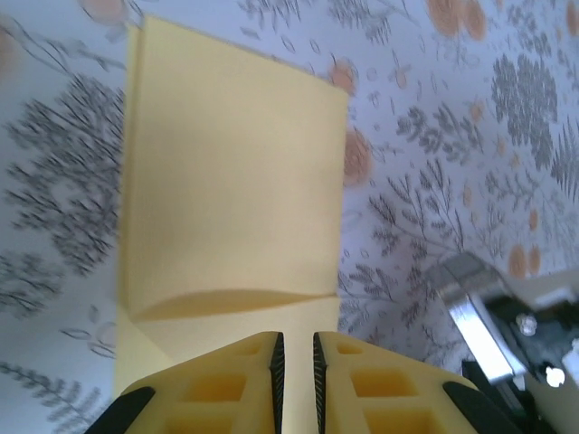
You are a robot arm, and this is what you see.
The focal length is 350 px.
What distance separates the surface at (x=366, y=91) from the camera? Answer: 18.2cm
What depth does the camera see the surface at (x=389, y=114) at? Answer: 19.3cm
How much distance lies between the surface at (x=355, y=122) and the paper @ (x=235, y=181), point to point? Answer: 7.6cm
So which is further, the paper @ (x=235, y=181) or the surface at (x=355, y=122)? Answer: The surface at (x=355, y=122)
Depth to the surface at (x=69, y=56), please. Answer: 10.2cm
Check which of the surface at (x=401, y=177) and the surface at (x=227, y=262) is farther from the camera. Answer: The surface at (x=401, y=177)
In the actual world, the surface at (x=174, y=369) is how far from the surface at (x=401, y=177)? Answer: 16.4cm
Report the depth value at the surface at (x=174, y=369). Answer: 7.0cm
